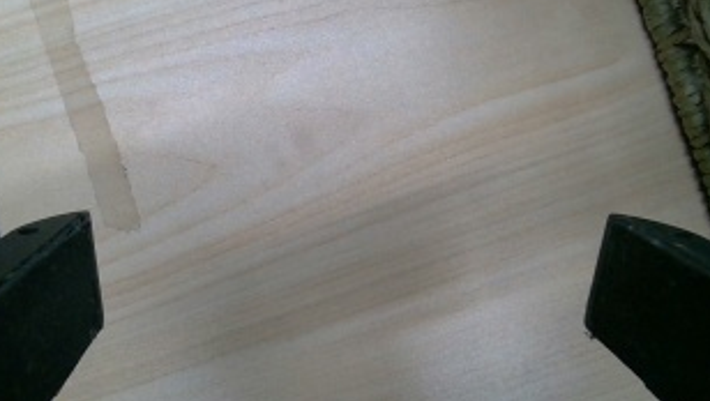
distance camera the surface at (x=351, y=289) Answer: approx. 13.2 centimeters
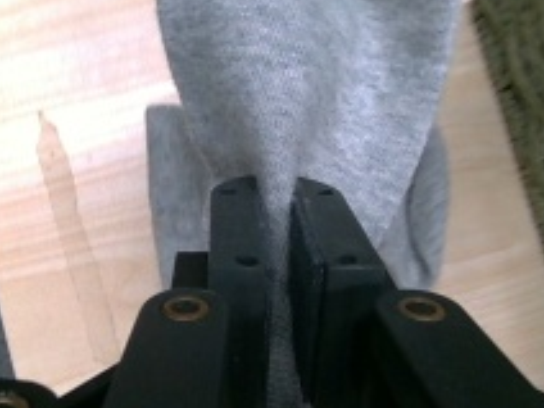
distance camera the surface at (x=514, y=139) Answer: approx. 19.2 centimeters
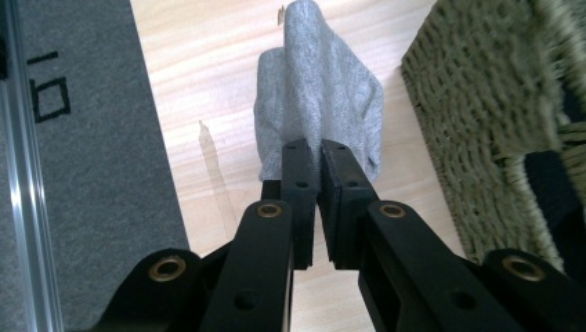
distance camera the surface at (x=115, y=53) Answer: approx. 92.2 centimeters
